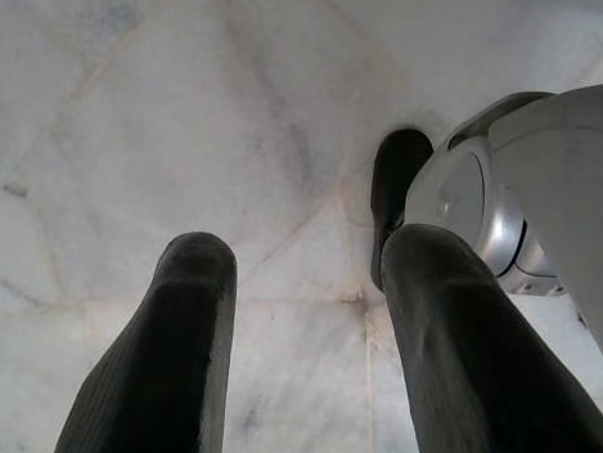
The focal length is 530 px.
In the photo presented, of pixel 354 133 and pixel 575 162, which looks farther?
pixel 354 133

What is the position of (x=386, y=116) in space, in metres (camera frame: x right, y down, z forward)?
(0.095, -0.124, 0.598)

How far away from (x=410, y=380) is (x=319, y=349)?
1.894ft

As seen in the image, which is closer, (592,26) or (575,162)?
(575,162)

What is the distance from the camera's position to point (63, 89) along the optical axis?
0.604 meters

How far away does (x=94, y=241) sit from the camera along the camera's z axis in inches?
25.00

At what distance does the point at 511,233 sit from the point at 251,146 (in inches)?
15.83

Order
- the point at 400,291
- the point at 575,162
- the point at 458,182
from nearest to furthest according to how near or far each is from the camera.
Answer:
1. the point at 400,291
2. the point at 575,162
3. the point at 458,182

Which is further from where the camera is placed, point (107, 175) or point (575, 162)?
point (107, 175)

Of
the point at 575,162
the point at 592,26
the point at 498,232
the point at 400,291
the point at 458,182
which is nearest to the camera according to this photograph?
the point at 400,291

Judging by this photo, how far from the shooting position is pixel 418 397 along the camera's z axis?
80 millimetres

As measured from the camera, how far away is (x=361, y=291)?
634 mm

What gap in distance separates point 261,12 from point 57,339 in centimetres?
47.8

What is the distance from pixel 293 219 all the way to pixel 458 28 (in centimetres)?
27.8

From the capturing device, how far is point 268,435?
0.668 m

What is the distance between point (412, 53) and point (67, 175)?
1.403 ft

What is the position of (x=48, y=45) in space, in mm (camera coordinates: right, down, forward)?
(-295, -211, 596)

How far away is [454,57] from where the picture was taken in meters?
0.586

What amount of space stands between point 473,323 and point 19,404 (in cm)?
76.5

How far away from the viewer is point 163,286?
78mm

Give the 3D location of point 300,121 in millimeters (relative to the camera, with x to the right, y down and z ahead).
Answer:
(-2, -120, 602)

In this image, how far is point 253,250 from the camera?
2.067 ft

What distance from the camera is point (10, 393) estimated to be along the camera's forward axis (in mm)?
679
